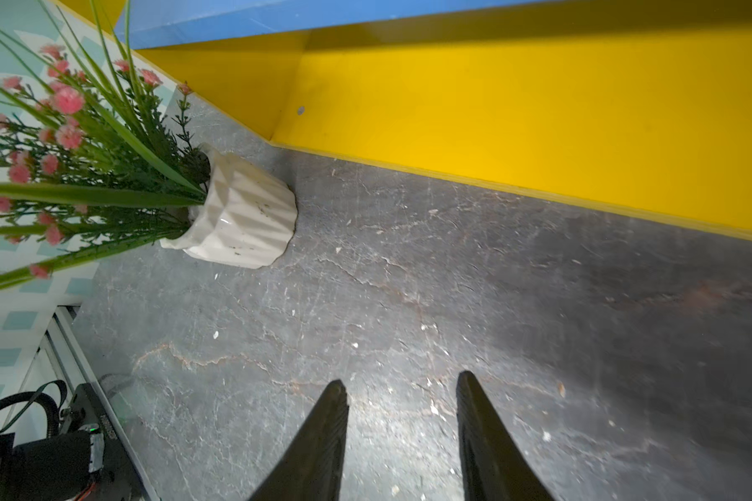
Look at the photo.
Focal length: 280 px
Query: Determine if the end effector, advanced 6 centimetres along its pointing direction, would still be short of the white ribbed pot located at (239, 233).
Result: Yes.
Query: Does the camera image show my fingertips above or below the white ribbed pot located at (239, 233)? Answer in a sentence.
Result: The fingertips appear below the white ribbed pot located at (239, 233) in the camera image.
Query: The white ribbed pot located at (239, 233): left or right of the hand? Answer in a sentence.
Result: Relative to the gripper, the white ribbed pot located at (239, 233) is on the left.
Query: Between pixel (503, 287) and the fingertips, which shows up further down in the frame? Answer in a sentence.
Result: The fingertips are further down in the frame.
